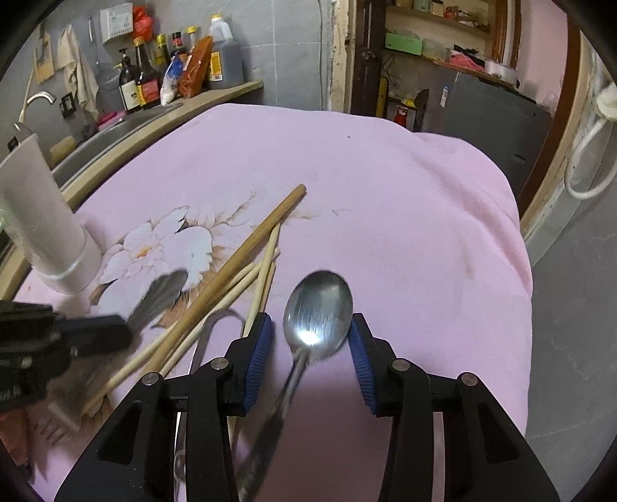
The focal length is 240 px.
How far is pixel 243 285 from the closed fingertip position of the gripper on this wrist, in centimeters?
4.4

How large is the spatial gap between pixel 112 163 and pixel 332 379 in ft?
1.449

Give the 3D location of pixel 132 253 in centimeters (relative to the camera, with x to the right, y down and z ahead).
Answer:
(-13.7, -0.3, 15.0)

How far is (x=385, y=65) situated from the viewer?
124.5 cm

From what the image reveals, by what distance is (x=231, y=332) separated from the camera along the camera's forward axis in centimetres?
11.8

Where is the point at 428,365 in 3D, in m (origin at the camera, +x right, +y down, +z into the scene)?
(0.062, 0.055, 0.101)

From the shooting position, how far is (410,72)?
122.2 centimetres

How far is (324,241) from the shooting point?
0.155 meters

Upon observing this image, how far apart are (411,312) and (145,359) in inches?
6.06

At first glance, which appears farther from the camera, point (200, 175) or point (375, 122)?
point (375, 122)

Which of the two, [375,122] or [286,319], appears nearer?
[286,319]

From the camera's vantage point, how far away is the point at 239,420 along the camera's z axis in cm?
8.9

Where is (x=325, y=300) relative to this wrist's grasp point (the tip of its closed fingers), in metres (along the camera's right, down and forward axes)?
(0.008, -0.016, -0.017)

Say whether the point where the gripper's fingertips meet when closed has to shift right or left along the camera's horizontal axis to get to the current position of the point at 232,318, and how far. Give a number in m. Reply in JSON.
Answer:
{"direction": "left", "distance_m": 0.041}

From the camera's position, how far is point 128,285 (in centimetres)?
13.2

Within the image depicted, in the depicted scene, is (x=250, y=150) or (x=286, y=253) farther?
(x=250, y=150)

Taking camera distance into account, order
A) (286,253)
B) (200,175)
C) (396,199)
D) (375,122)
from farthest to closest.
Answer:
1. (375,122)
2. (200,175)
3. (396,199)
4. (286,253)

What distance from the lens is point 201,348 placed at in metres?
0.112

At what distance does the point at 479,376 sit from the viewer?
0.091 m

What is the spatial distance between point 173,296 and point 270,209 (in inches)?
3.67

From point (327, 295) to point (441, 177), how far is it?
0.555 feet

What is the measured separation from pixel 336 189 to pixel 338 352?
128 millimetres

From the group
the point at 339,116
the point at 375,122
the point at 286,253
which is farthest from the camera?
the point at 339,116

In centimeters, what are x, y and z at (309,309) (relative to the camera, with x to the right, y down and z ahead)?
(0.2, 2.4, 11.2)

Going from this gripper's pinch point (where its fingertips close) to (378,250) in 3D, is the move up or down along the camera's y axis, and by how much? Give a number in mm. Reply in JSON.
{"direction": "up", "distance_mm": 41}

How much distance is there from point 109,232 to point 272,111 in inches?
10.80

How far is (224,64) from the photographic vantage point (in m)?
0.457
